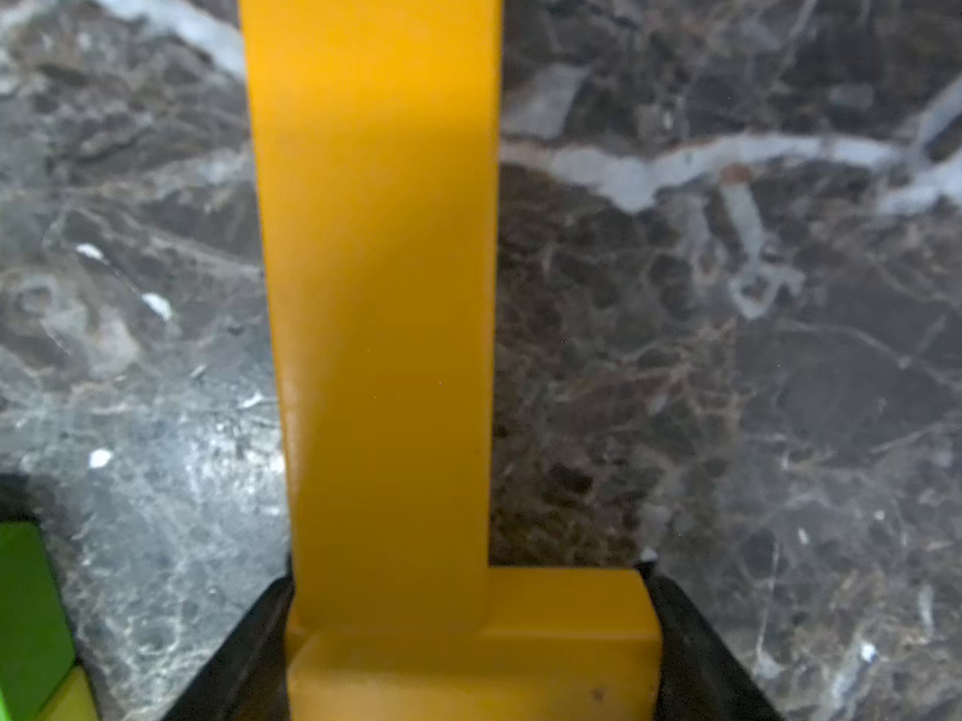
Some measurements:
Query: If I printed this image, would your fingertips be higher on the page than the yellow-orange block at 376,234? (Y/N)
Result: N
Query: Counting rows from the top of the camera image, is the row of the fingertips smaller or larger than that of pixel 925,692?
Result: smaller
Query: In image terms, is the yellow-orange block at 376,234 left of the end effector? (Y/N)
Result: Y
